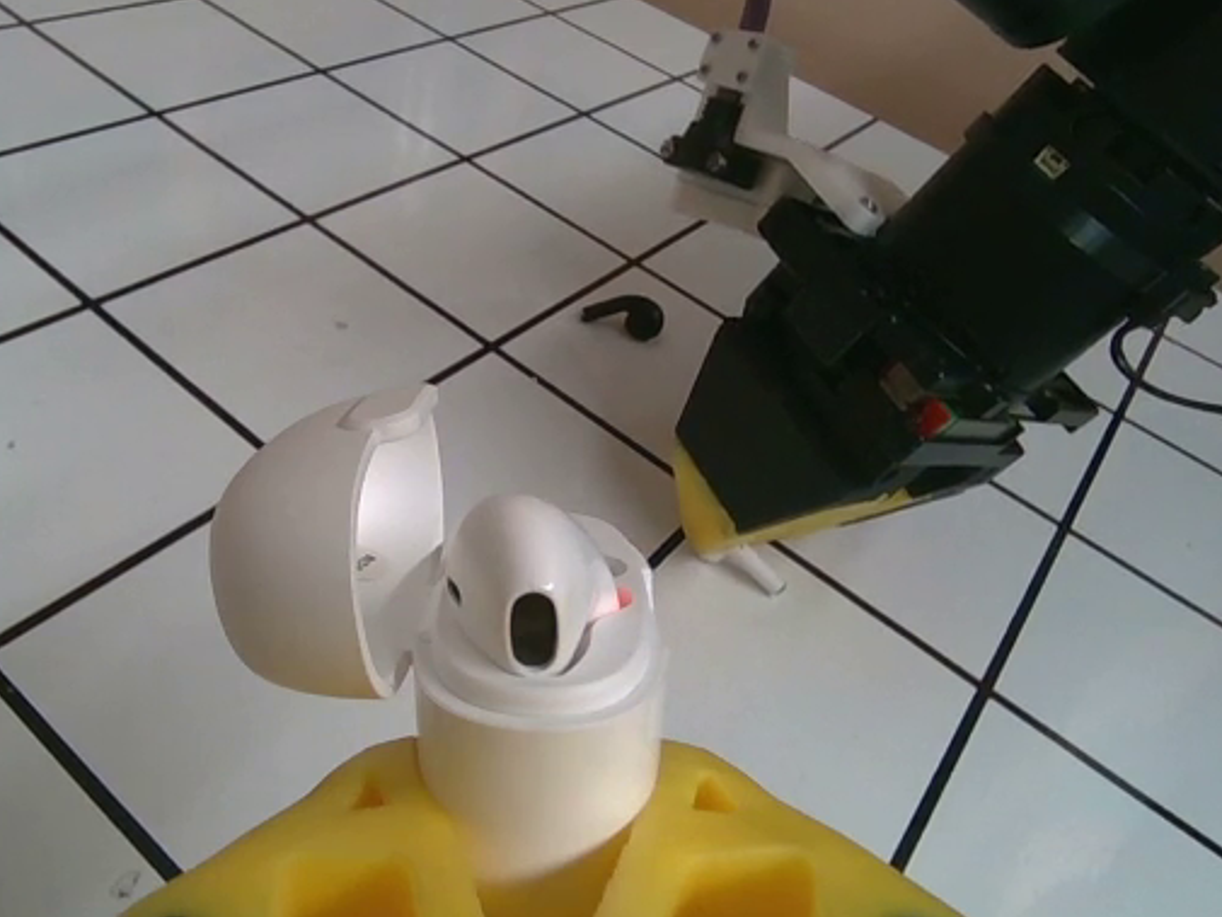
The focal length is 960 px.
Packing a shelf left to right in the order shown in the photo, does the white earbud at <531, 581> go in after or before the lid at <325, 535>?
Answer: after
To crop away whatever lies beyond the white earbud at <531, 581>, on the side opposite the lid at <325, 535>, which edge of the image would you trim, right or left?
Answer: right
